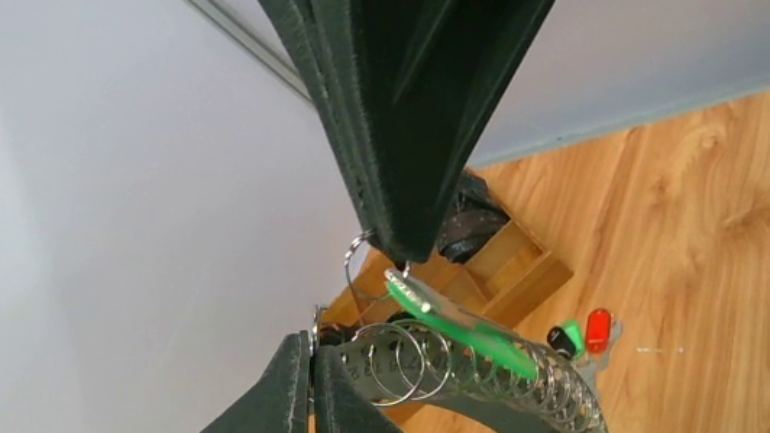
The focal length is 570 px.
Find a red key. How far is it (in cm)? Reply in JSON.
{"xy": [601, 320], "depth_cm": 56.5}
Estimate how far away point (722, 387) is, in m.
0.453
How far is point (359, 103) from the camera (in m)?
0.128
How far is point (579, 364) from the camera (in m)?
0.562
